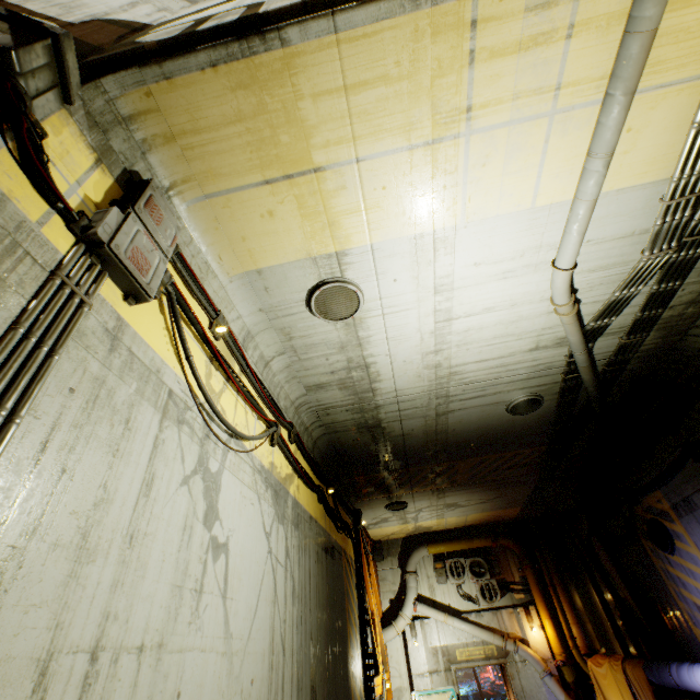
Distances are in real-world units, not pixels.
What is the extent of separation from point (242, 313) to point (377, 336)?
222cm

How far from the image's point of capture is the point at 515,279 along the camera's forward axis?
17.2 feet

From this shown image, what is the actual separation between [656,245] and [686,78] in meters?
2.06

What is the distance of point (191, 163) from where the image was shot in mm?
3670

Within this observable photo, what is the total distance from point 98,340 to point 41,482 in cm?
102

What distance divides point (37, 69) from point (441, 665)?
61.0 ft

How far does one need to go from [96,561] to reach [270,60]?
4.10 m

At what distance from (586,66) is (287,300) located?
4169mm

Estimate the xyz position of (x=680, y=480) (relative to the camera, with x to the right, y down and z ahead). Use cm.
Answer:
(757, 299, 801)

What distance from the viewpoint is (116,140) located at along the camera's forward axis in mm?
3182

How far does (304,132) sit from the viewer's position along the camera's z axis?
355cm

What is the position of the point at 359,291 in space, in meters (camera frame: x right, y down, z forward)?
(0.13, -0.84, 5.04)

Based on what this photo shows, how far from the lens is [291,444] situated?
6.65 metres

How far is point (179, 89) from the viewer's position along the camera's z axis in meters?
3.20

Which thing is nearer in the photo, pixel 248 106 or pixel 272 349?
pixel 248 106

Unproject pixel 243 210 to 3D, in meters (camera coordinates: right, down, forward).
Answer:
(-1.25, -1.63, 4.09)

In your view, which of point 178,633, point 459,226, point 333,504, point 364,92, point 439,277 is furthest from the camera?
point 333,504

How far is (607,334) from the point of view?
21.1 ft

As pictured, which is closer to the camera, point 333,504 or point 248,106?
point 248,106

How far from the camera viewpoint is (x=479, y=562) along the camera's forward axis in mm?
14844

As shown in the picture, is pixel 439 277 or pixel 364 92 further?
pixel 439 277

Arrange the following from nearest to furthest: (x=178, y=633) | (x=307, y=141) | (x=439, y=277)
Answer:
(x=178, y=633) < (x=307, y=141) < (x=439, y=277)

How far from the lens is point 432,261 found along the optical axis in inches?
192
